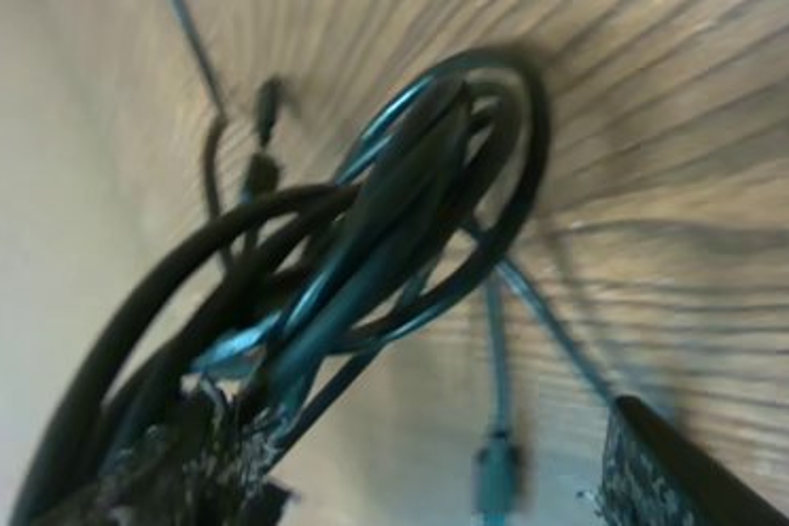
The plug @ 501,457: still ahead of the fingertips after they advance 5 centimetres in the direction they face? Yes
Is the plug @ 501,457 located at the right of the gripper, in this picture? Yes
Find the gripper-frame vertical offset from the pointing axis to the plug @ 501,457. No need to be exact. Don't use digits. Eleven centimetres down
